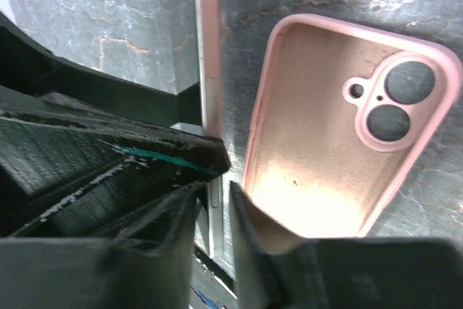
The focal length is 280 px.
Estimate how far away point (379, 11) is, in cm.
10.4
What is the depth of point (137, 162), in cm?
9.8
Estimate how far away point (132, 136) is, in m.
0.093
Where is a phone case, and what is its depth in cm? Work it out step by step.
Pixel: (326, 170)
Opposite edges: (253, 112), (420, 152)
Size in the image = √((420 - 253)² + (152 - 112)²) = 172 px
Actual size ≈ 8.2 cm
Depth = focal length × actual size / size in the image = 280 × 8.2 / 172 = 13.3 cm
